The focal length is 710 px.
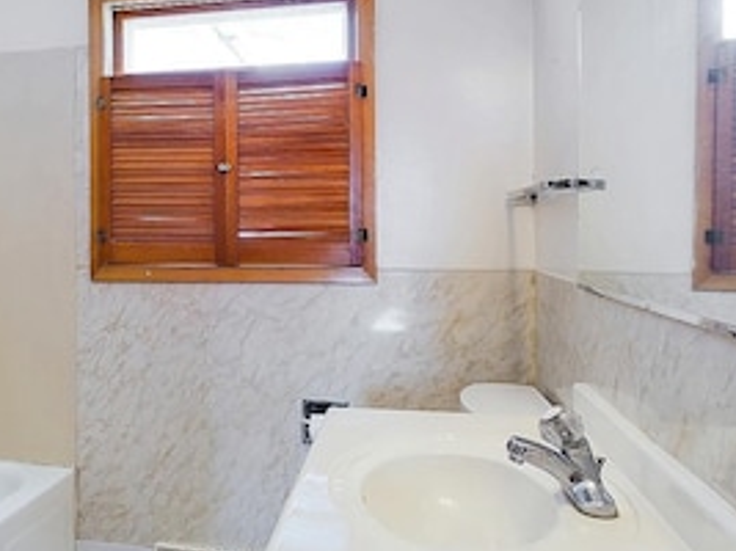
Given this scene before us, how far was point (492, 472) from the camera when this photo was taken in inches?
57.7

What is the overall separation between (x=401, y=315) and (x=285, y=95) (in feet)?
2.70

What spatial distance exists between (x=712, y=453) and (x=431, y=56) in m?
1.57

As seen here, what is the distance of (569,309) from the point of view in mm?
1878

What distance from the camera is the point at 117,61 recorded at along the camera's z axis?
2395mm

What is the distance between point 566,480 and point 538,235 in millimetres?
1102

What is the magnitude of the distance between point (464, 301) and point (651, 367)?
111cm

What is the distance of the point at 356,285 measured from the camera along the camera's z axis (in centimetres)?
239

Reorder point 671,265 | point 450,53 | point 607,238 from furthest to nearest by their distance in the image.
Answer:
point 450,53 → point 607,238 → point 671,265

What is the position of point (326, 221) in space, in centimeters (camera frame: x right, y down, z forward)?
(-16, -19, 238)

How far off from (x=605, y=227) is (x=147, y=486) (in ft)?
5.92

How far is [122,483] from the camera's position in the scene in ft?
8.28

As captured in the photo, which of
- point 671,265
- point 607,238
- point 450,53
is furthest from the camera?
point 450,53

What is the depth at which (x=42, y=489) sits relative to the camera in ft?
7.70

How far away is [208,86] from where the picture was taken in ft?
7.61

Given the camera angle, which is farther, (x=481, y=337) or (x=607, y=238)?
(x=481, y=337)

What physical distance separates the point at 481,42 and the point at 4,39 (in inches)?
67.5

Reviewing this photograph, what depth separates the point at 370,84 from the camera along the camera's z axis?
231 centimetres

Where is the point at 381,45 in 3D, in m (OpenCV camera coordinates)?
(0.03, -0.77, 2.30)

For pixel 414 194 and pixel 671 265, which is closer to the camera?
pixel 671 265

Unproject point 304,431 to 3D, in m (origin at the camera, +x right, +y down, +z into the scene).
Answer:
(-0.23, 0.48, 2.38)

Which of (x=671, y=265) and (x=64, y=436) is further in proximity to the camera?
(x=64, y=436)

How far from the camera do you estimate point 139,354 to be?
2.46 meters
